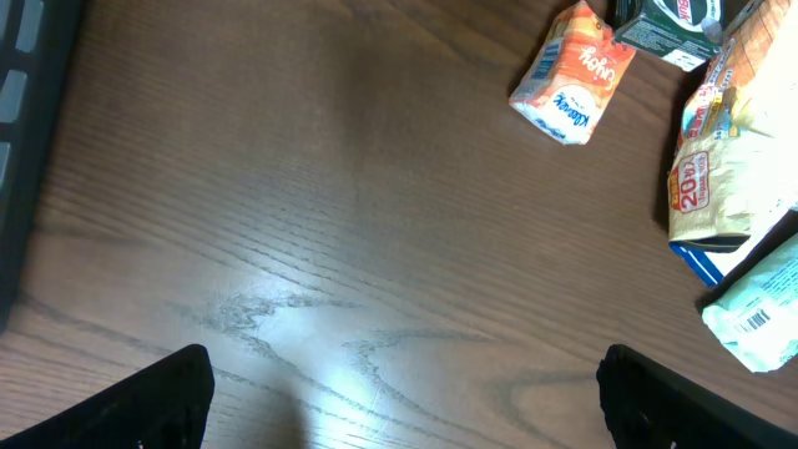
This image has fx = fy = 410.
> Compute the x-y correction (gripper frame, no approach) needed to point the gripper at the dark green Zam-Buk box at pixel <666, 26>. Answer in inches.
6.2 in right, 2.9 in up
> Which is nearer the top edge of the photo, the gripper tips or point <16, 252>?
point <16, 252>
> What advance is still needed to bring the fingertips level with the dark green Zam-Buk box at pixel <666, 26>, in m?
0.194 m
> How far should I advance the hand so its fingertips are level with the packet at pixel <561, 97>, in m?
0.184 m
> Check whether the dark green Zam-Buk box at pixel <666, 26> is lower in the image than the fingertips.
no
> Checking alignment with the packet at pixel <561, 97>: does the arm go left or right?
right
